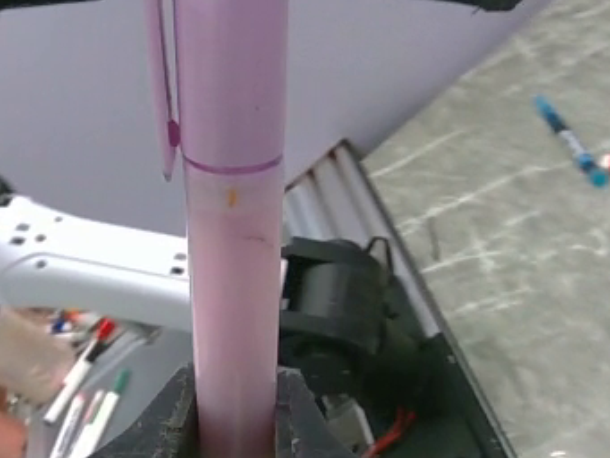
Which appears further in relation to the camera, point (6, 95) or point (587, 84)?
point (6, 95)

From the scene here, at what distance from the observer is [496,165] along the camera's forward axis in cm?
59.9

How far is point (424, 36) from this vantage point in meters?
0.695

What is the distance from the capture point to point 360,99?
724 millimetres

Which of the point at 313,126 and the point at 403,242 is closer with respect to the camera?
the point at 403,242

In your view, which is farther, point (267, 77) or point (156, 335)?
point (156, 335)

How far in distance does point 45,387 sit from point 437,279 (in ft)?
1.779

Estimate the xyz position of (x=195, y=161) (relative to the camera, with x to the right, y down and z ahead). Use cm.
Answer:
(-1.5, -0.9, 9.5)

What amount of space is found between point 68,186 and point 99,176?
32 mm

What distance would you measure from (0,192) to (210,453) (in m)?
0.388

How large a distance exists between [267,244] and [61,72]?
582 millimetres

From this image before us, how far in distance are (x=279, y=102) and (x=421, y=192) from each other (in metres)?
0.558

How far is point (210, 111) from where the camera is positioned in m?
0.091

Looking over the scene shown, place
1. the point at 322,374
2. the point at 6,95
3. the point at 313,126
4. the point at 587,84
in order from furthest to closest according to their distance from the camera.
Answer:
the point at 313,126 > the point at 6,95 > the point at 587,84 > the point at 322,374

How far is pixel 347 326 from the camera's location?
1.405ft

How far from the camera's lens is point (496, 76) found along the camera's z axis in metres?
0.660

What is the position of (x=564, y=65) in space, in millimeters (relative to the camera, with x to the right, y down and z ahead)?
(215, -135, 613)

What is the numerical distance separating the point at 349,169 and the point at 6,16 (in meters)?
0.343

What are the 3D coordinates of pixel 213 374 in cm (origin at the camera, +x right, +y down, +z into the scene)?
(-1.5, 2.4, 11.3)

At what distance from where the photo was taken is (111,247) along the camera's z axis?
0.443 metres

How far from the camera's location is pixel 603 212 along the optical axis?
508 mm

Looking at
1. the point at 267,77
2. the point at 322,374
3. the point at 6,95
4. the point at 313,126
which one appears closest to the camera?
the point at 267,77

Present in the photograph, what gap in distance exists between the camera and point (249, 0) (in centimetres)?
8.4
